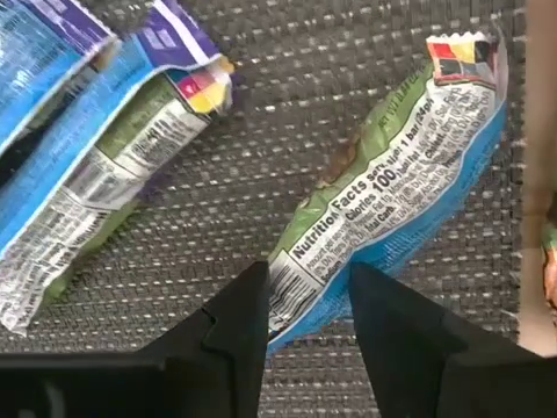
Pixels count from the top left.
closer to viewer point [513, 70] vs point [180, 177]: Point [513, 70].
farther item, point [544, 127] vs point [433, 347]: Point [544, 127].
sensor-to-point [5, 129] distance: 10.8 centimetres.
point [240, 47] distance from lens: 11.6 centimetres.
